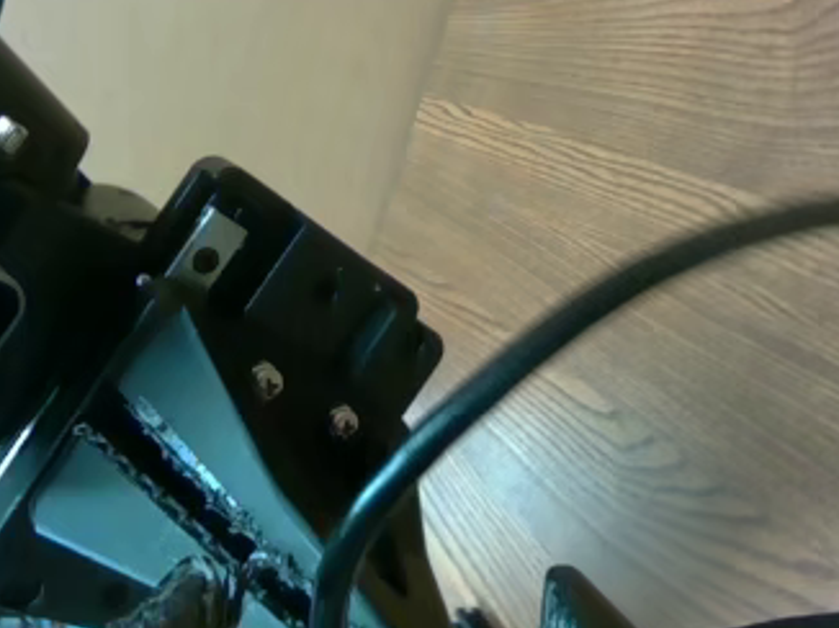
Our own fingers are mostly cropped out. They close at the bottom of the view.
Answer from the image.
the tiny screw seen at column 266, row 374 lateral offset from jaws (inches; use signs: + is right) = -1
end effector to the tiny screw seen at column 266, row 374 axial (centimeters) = 7
